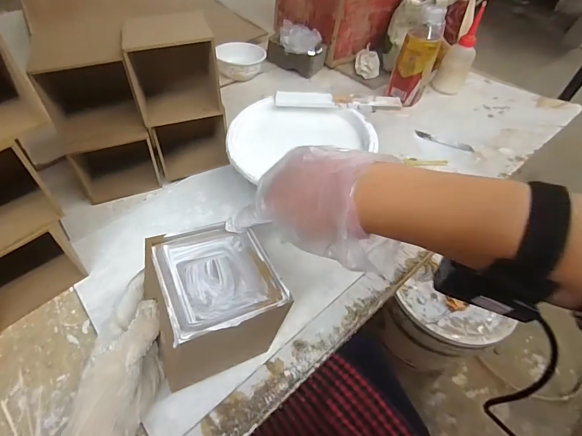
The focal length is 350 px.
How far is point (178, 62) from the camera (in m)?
0.447
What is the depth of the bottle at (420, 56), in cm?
70.1
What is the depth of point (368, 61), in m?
0.803
